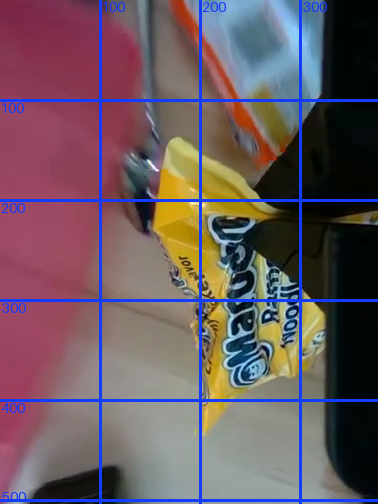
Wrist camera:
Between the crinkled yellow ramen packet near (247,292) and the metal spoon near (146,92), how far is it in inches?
6.6 in

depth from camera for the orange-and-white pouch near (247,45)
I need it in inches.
7.5 in

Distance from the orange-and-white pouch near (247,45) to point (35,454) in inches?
11.0 in

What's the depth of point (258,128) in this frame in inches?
7.7 in

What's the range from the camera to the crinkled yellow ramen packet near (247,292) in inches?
4.4 in

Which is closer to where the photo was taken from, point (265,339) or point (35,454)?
Point (265,339)

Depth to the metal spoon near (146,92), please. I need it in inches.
8.8 in

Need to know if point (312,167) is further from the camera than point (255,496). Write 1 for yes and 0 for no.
0

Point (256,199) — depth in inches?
3.3 in

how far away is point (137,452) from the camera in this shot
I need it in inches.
8.7 in

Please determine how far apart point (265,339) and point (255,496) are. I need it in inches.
6.8 in

